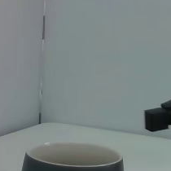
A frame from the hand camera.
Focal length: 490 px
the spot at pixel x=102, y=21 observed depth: 90.8 cm
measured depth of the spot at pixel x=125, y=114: 91.2 cm
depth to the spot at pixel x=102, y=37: 91.1 cm
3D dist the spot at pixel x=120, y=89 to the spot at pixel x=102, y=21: 12.6 cm
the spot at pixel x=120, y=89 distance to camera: 91.0 cm
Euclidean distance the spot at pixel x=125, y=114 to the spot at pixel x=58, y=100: 13.6 cm
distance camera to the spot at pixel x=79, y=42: 92.9 cm
